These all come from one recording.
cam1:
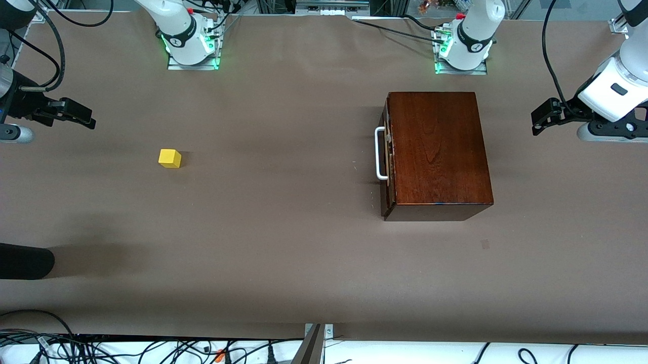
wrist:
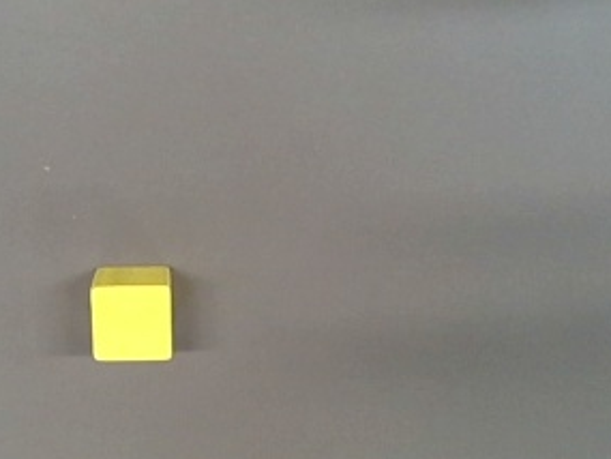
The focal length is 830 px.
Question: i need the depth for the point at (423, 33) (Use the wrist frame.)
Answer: 54 cm

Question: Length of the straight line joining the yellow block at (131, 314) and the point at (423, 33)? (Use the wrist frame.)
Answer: 25 cm

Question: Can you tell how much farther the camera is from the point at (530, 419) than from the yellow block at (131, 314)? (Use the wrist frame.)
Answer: 11 cm

